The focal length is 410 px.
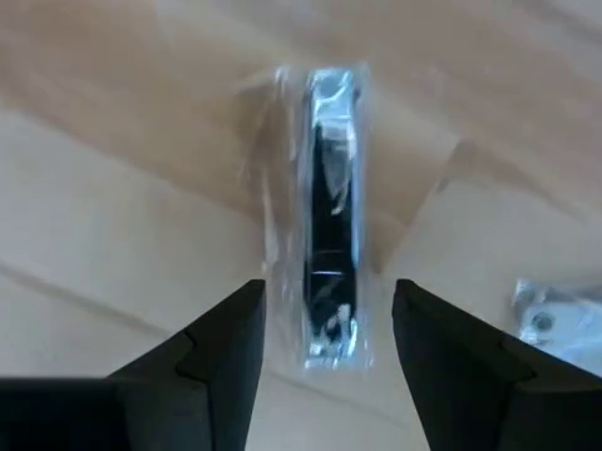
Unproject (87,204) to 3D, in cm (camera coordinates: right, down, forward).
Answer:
(-5.8, -0.6, 10.9)

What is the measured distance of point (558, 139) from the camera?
0.107m

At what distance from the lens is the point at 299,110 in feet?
0.338

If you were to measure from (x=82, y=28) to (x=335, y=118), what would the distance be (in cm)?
6.5

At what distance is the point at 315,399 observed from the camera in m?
0.131

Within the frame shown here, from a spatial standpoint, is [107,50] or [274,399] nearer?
[107,50]

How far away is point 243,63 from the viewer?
99mm

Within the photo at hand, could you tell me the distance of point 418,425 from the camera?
135mm

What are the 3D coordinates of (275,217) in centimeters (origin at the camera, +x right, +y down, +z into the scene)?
(-0.7, -0.2, 11.2)

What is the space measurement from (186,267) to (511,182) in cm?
9.2

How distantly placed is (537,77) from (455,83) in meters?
0.020

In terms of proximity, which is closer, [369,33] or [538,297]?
[369,33]

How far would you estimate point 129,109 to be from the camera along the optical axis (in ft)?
0.333

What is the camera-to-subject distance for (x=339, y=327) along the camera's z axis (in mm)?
112

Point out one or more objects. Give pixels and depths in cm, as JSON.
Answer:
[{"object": "slim silvery sachet", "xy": [327, 226], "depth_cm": 10.7}]

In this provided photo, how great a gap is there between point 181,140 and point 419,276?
7.6cm

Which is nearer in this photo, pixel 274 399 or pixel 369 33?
pixel 369 33

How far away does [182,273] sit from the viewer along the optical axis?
0.116 m
